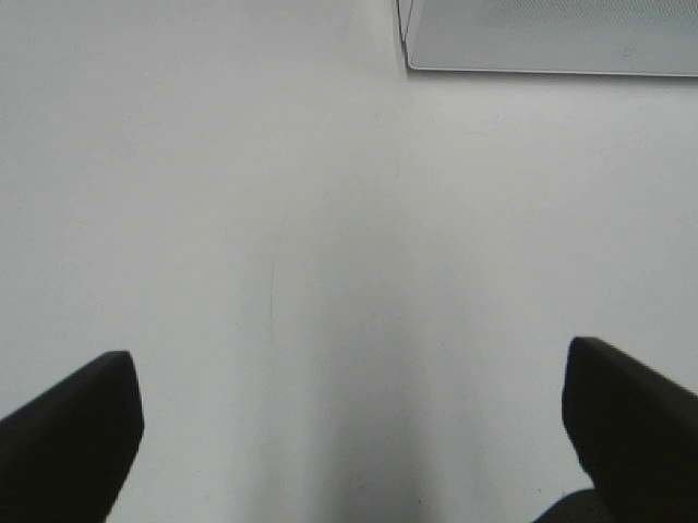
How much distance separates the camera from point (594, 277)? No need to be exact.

38 cm.

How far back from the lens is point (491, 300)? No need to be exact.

37 cm.

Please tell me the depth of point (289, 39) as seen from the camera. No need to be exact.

46 cm.

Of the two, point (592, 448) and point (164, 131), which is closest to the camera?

Point (592, 448).

